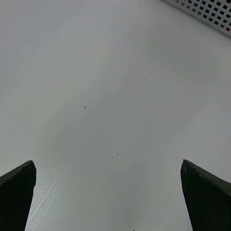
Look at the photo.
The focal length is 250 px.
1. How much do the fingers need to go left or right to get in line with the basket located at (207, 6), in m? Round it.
It comes to 0.15 m right.
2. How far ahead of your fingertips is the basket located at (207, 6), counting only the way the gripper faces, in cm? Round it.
31 cm along the approach axis.
